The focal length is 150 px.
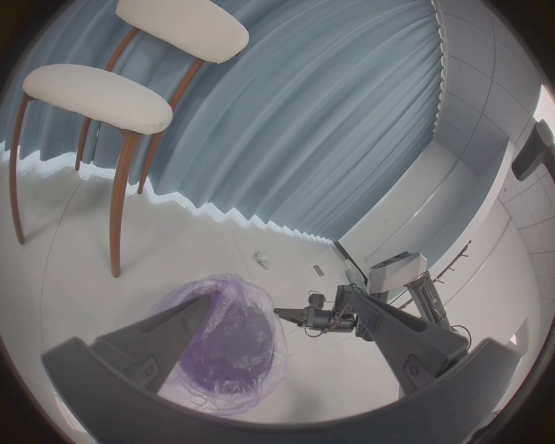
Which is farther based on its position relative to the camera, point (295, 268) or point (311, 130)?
point (295, 268)

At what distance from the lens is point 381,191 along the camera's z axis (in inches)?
79.90

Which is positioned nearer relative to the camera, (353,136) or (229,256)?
(229,256)

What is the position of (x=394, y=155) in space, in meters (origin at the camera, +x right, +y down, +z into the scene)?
(1.401, -0.796, 1.419)

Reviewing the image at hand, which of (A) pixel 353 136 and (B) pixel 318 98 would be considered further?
(A) pixel 353 136

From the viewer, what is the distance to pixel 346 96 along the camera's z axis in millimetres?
679

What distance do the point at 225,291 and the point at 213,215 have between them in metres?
0.66

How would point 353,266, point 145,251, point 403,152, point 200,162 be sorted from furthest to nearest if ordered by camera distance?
point 353,266 > point 403,152 > point 200,162 > point 145,251

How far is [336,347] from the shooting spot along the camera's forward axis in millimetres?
695

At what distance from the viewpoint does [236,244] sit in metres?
0.82

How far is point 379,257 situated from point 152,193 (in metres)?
2.98

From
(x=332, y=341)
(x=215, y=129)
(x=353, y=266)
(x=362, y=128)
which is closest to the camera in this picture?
(x=215, y=129)

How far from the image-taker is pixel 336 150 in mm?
943

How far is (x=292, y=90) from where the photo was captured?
0.60m

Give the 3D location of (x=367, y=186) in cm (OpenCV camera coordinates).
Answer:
(110.9, -43.6, 164.3)

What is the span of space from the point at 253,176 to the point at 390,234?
8.292 ft

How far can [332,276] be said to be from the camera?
1.50 m

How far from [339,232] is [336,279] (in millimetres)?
1076

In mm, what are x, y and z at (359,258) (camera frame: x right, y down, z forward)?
(1470, 646, 2434)

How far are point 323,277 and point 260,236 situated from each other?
2.364 ft

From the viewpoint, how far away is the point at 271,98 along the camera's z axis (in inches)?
20.50

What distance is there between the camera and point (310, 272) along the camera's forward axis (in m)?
1.21

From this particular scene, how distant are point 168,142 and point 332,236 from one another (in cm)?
237.8
